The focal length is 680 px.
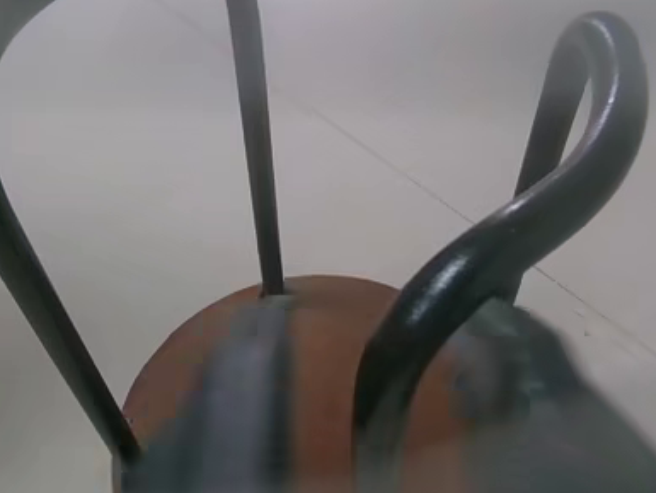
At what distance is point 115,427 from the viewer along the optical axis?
4.76 inches

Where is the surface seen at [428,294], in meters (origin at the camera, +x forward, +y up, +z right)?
(0.066, -0.005, 0.010)

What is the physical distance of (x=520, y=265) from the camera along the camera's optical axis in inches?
2.56

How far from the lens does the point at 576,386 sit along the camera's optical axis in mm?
75

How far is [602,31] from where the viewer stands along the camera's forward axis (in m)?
0.078

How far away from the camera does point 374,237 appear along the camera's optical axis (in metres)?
0.237

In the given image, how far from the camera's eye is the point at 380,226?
24.1cm

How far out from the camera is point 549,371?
0.072 m

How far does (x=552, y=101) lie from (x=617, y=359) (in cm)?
13.3

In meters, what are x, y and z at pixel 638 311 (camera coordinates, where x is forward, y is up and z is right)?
(0.215, -0.021, 0.098)

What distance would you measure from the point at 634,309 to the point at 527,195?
17.0 centimetres

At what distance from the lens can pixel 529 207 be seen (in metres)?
0.065

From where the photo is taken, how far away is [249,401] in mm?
69

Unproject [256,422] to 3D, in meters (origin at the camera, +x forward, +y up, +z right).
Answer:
(0.066, -0.017, -0.007)
